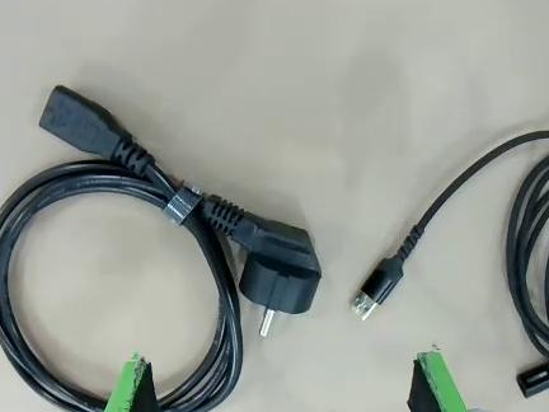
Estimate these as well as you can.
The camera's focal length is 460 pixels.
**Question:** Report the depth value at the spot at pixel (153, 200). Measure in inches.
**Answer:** From where the picture was taken, the spot at pixel (153, 200) is about 8.6 in away.

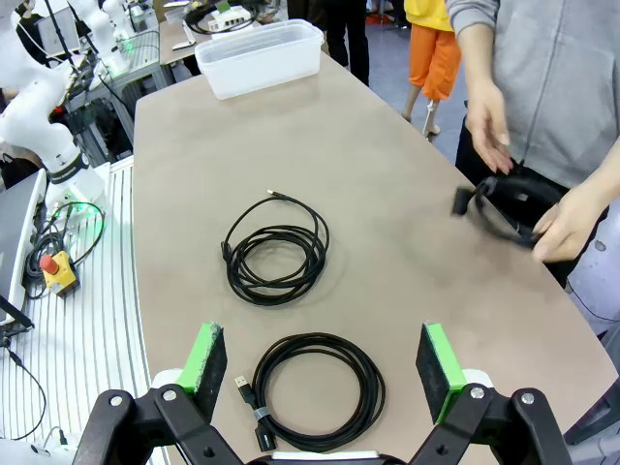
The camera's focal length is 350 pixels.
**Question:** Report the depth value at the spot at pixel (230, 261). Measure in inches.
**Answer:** From where the picture was taken, the spot at pixel (230, 261) is about 20.2 in away.

